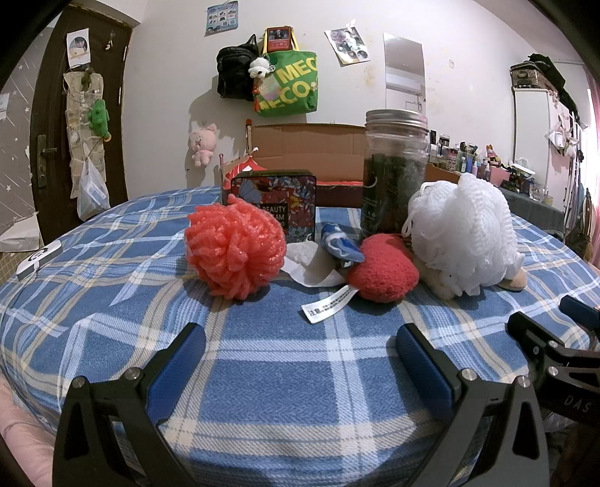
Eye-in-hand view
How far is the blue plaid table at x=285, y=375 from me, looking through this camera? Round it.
~9 cm

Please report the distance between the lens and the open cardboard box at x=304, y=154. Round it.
~49 cm

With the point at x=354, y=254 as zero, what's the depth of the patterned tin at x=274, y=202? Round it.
~5 cm

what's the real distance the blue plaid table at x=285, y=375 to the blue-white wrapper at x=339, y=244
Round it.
~8 cm

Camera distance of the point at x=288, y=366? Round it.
~10 cm

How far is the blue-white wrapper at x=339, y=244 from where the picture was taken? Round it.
~13 cm

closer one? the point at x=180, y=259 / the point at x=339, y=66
the point at x=180, y=259

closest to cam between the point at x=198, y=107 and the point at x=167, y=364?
the point at x=167, y=364

